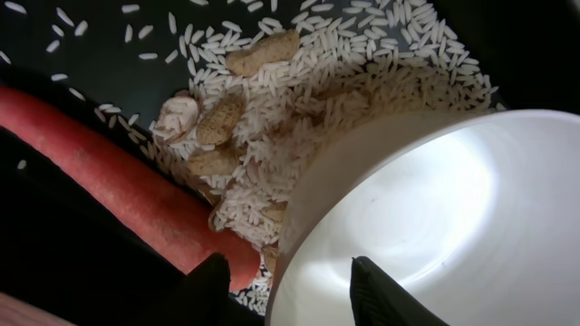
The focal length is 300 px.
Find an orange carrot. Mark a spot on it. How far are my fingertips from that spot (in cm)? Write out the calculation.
Where the fingertips would meet: pixel (287, 267), depth ≈ 9.5 cm
Orange carrot: pixel (158, 211), depth ≈ 11.7 cm
Ahead = object depth − fingertip depth = 11.7 − 9.5 = 2.2 cm
Right of the fingertips ≈ -5.2 cm
Down from the fingertips ≈ -1.5 cm
Total distance = √(ahead² + right² + down²) = √(2.2² + (-5.2)² + (-1.5)²) = 5.8 cm
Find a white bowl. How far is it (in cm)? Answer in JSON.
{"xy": [439, 196], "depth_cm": 12.7}
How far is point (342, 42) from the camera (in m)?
0.107
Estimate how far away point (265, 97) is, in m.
0.113
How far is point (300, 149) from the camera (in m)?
0.114
